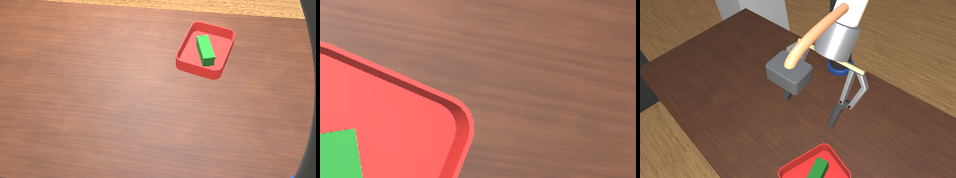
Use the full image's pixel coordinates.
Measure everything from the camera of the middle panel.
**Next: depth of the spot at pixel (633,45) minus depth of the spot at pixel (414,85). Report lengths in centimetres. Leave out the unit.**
7.7

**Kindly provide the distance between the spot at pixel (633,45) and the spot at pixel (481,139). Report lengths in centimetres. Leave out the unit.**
12.4

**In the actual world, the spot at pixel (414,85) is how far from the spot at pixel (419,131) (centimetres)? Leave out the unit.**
4.2

